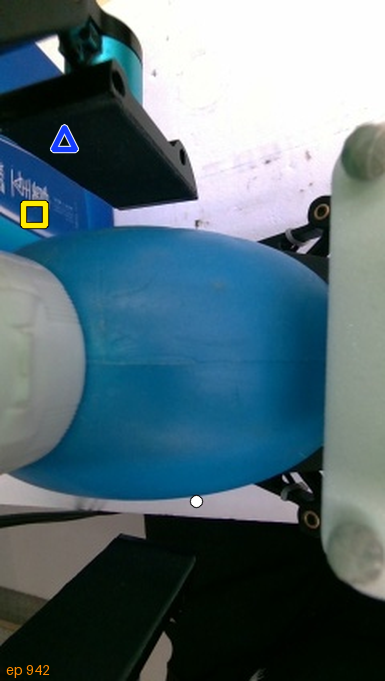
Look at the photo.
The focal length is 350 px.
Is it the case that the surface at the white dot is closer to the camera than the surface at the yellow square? No
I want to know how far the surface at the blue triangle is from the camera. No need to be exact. 70 mm
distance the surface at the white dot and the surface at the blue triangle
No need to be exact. 306 mm
